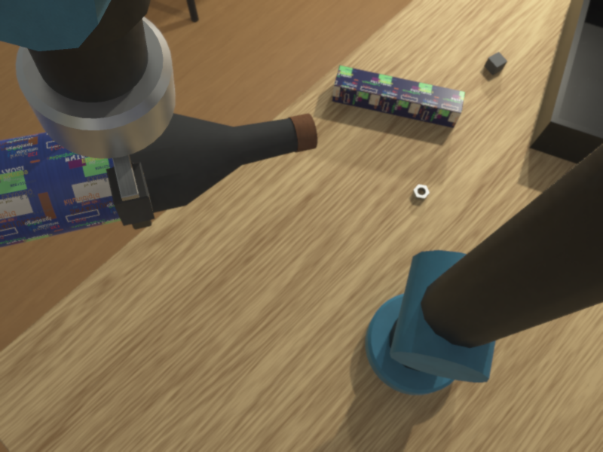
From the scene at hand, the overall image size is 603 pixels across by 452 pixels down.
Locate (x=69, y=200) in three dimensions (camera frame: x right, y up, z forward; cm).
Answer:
(-16.3, 1.8, 39.5)

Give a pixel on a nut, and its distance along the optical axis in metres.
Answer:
(423,189), 0.800 metres

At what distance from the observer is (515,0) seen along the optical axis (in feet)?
3.05

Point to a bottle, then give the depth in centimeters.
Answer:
(170, 166), 40.8 centimeters

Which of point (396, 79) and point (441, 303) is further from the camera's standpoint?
point (396, 79)

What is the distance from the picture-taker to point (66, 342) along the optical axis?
0.72 meters

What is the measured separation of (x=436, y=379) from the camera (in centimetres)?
67.8

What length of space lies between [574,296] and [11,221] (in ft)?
1.19

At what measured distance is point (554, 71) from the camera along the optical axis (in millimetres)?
855

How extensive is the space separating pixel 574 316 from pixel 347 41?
147.0 cm

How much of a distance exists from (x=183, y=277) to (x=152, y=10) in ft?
5.14

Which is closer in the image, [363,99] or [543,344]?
[543,344]

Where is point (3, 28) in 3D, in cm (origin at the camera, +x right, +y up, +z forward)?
(-10.6, 7.0, 19.9)

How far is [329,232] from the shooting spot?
781mm

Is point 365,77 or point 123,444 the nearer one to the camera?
point 123,444

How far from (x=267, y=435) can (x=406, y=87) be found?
0.51m

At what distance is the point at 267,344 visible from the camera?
72.5 centimetres

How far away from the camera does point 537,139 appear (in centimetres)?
80.8

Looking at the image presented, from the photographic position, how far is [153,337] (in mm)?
727
